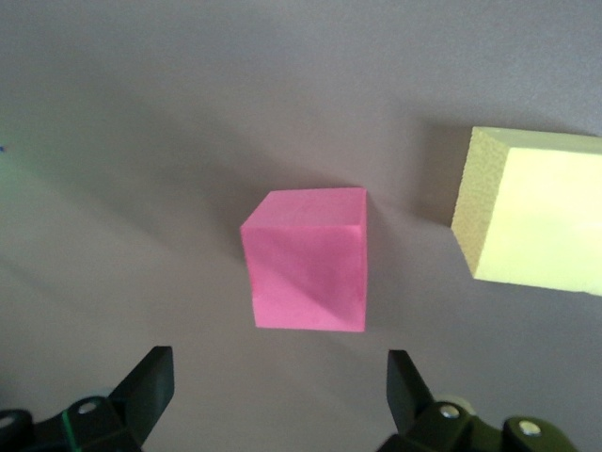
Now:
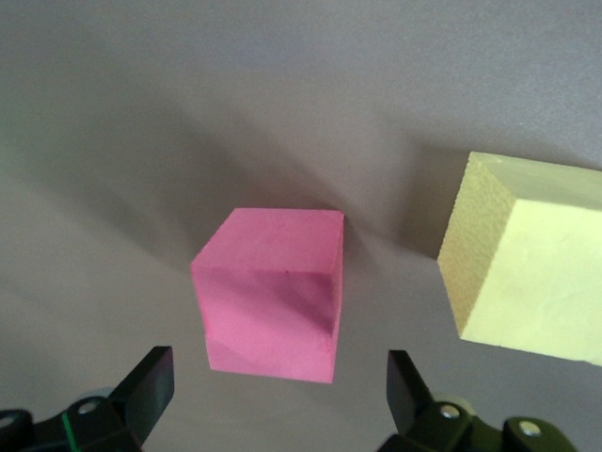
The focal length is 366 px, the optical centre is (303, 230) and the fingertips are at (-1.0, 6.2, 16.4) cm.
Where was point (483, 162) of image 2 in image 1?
[483, 131]
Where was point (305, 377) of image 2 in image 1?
[340, 327]
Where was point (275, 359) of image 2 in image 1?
[313, 311]
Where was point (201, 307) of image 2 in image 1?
[249, 267]
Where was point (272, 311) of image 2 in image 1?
[309, 268]
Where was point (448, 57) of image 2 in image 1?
[447, 48]
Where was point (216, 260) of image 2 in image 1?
[262, 223]
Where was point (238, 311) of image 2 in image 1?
[280, 268]
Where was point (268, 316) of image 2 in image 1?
[306, 272]
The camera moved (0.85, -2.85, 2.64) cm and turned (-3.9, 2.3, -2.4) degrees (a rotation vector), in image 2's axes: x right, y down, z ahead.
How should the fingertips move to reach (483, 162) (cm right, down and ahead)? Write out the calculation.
Match in image 1: (483, 131)
Lens distortion: small
Without the rotation = (483, 131) rotated by (3.9, -2.3, 2.4) degrees = (473, 113)
Shift in y = 113 - 162 = -49 px
Pixels from centre = 113 - 230 = -117 px
Depth = (focal length * move down - pixels from centre * move ahead) / shift = (366 * (-2.85) - (-117) * 2.64) / (-49) = (-1043.1 - (-308.88)) / (-49) = -734.22 / (-49) = 15.0 cm
Right of the camera = (x - centre x) * depth / focal length = (483 - 303) * 15.0 / 366 = 7.4 cm
Down from the camera = (y - centre y) * depth / focal length = (162 - 230) * 15.0 / 366 = -2.8 cm
Offset = (right, down, depth) - fingertips = (7.4, -2.8, 15.0) - (-1.0, 6.2, 16.4) = (8.4, -9.0, -1.4) cm
Would the fingertips close on that exact spot? no
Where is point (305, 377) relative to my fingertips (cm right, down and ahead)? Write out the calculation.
Match in image 1: (340, 327)
Lens distortion: small
Without the rotation = (340, 327) rotated by (3.9, -2.3, 2.4) degrees = (321, 302)
Shift in y = 302 - 377 = -75 px
Pixels from centre = 302 - 230 = 72 px
Depth = (focal length * move down - pixels from centre * move ahead) / shift = (366 * (-2.85) - 72 * 2.64) / (-75) = (-1043.1 - 190.08) / (-75) = -1233.18 / (-75) = 16.4 cm
Right of the camera = (x - centre x) * depth / focal length = (305 - 303) * 16.4 / 366 = 0.1 cm
Down from the camera = (y - centre y) * depth / focal length = (377 - 230) * 16.4 / 366 = 6.6 cm
Offset = (right, down, depth) - fingertips = (0.1, 6.6, 16.4) - (-1.0, 6.2, 16.4) = (1.1, 0.4, 0.0) cm
Would the fingertips close on that exact spot? yes
